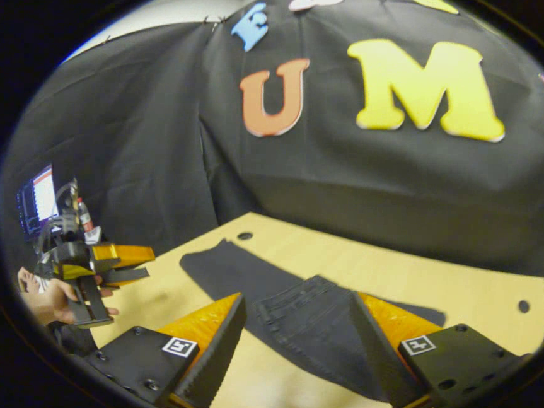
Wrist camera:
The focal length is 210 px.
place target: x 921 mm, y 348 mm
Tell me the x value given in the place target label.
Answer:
The x value of the place target is 921 mm.
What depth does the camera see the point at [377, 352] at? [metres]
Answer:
0.066 m.
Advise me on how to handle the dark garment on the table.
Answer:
Pinch it gently by an edge and lift slowly so it doesn't bunch up.
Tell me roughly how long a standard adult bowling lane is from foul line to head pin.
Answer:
About 18 metres (60 feet).
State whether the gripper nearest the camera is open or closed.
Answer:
It is open.
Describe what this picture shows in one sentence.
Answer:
A dark pair of trousers lies on a light wooden table in front of a black cloth backdrop with colourful letters, with orange and black gripper jaws in the foreground and a hand holding a similar device at the left.
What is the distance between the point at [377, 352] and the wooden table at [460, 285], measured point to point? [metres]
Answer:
0.491 m.
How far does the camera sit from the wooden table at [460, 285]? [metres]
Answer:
0.295 m.
